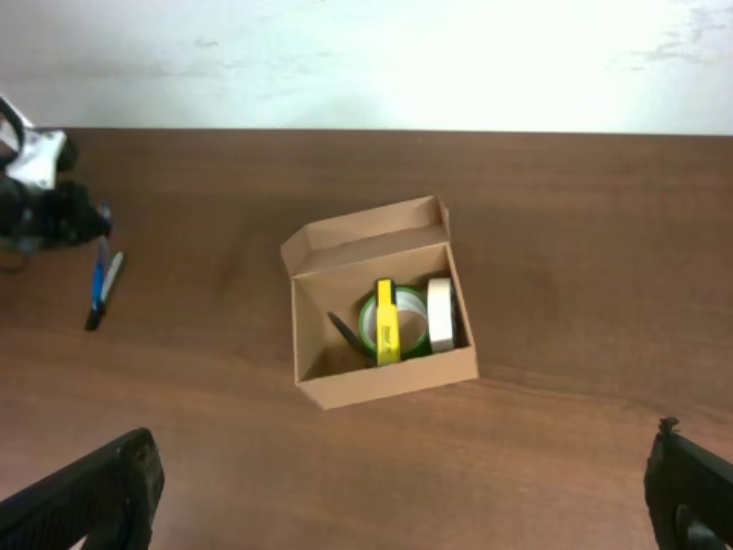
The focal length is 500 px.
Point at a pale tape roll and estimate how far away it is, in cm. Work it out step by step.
Pixel: (442, 284)
Opposite edges: (441, 278), (441, 352)
Apparent size = 352 − 278 = 74 px
Real size ≈ 8.4 cm
Distance = focal length × real size ÷ apparent size = 500 × 8.4 ÷ 74 = 56.8 cm
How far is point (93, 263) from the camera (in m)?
0.797
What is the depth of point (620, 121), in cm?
73.3
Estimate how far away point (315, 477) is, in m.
0.567
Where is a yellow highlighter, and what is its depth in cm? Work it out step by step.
Pixel: (387, 315)
Opposite edges: (387, 280), (387, 364)
Apparent size = 364 − 280 = 84 px
Real size ≈ 10.0 cm
Distance = focal length × real size ÷ apparent size = 500 × 10.0 ÷ 84 = 59.5 cm
